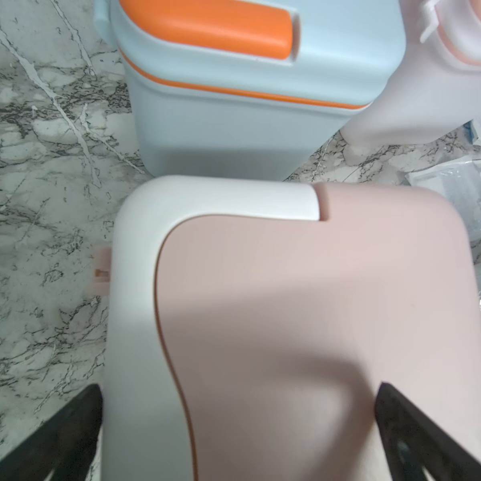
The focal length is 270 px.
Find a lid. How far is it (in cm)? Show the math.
Pixel: (311, 52)
Edges: (123, 54), (403, 54)
Apparent span = 403 - 123 = 280 px
Real span ≈ 13.4 cm
Distance = focal length · real span / apparent span = 270 · 13.4 / 280 = 12.9 cm
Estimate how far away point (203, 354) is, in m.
0.087
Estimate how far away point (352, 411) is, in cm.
9.0
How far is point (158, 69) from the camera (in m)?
0.123
